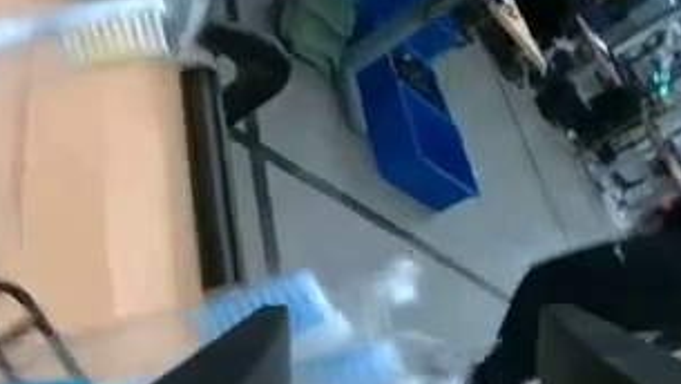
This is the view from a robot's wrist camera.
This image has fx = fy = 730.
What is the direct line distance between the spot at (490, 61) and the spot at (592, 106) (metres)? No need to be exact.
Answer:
0.80 m
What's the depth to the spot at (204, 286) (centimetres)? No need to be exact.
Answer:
42 cm
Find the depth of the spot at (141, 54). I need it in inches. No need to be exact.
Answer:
8 in
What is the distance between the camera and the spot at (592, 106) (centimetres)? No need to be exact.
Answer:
515 cm
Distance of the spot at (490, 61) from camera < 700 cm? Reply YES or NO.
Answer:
YES
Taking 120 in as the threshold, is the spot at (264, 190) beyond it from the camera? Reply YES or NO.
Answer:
NO
